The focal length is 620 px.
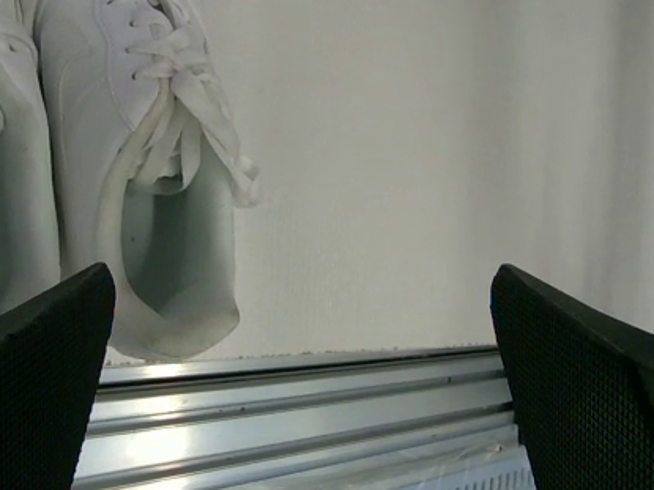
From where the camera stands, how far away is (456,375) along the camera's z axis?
50.6cm

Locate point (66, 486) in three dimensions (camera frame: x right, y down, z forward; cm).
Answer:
(-5.2, 4.8, 12.4)

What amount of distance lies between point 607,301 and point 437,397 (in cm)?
27.5

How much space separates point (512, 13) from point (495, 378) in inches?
12.49

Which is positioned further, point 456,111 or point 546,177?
point 546,177

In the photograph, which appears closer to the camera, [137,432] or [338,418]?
[137,432]

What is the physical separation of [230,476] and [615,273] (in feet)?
1.531

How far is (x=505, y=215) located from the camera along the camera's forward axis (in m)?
0.537

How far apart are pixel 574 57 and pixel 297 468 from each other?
0.455 meters

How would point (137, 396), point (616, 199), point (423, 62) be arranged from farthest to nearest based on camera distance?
point (616, 199)
point (423, 62)
point (137, 396)

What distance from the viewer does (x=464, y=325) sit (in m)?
0.509

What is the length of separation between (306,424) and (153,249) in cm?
17.7

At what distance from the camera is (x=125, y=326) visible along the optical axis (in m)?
0.235

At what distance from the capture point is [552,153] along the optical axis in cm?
57.6

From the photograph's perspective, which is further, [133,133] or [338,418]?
[338,418]

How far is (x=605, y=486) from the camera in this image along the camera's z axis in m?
0.098

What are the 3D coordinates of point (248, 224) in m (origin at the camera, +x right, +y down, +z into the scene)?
(-0.049, -0.013, 0.380)

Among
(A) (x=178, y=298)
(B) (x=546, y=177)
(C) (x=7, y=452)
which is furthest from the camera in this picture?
(B) (x=546, y=177)

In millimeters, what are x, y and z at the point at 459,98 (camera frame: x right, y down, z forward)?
(106, -118, 494)

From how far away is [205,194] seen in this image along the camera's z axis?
0.911ft

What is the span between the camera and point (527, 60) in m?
0.547

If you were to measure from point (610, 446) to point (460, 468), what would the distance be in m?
0.450

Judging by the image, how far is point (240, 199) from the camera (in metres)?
0.279
